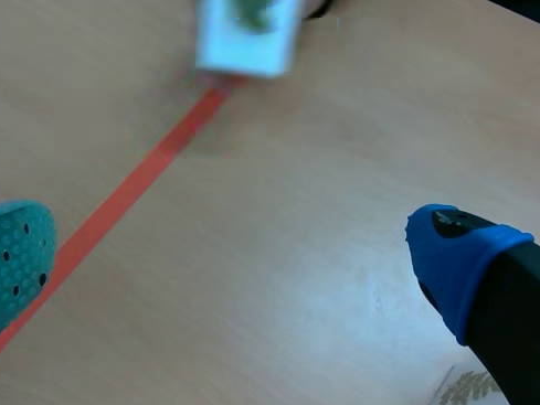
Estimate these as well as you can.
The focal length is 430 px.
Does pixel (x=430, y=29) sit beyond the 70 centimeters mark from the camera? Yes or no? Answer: No.
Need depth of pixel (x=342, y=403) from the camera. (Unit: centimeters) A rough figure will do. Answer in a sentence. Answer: Along the camera's viewing axis, pixel (x=342, y=403) is 30 centimeters out.
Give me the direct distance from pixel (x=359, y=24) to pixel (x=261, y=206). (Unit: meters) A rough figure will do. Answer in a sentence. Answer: A string stretched from pixel (x=359, y=24) to pixel (x=261, y=206) would measure 0.26 meters.
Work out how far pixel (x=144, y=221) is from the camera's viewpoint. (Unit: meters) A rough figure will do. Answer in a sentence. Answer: Looking through the camera, pixel (x=144, y=221) is about 0.35 meters away.
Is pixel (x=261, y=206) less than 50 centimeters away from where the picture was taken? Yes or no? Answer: Yes.
